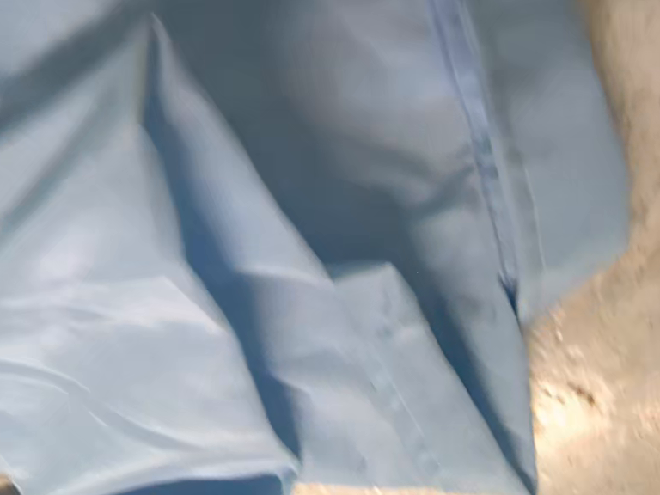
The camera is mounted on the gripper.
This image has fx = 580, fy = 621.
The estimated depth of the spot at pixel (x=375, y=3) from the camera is 18 centimetres.
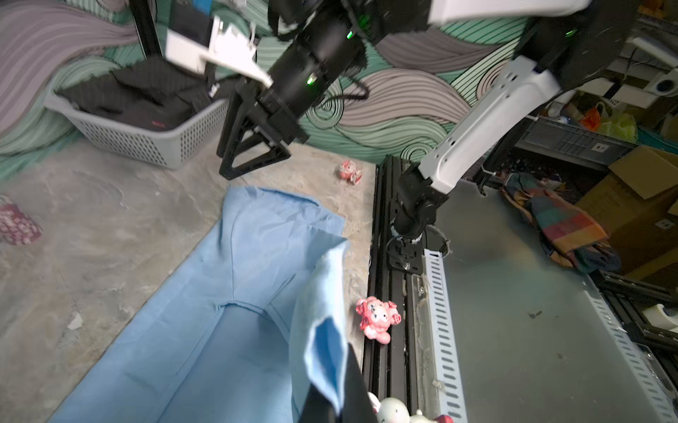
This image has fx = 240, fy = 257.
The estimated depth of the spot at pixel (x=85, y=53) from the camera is 54 centimetres.
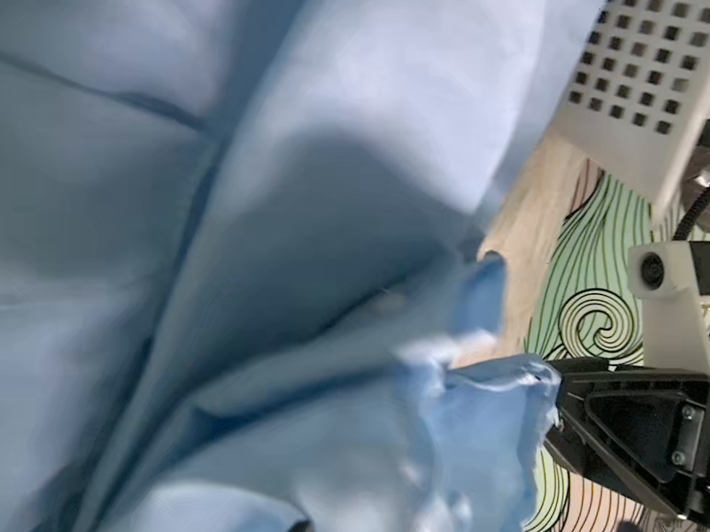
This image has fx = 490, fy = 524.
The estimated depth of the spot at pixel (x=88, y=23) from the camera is 9 centimetres.
